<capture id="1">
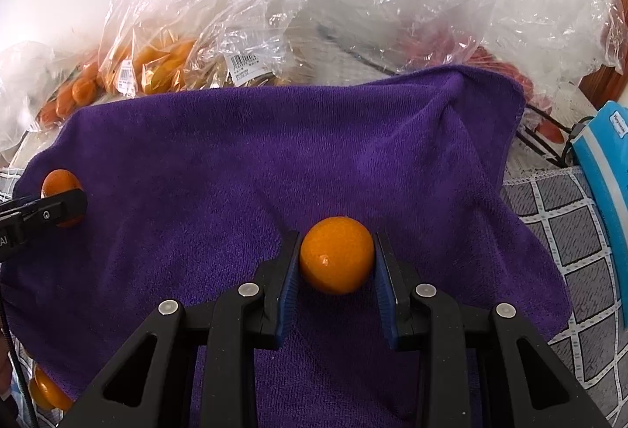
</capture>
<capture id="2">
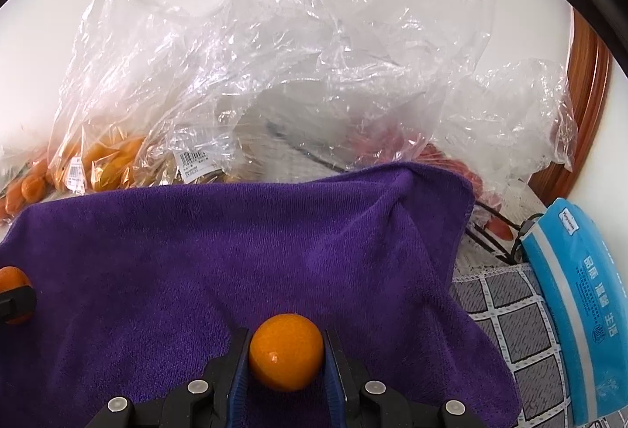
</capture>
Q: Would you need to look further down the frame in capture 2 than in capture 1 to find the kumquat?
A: Yes
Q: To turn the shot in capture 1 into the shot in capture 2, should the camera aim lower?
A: No
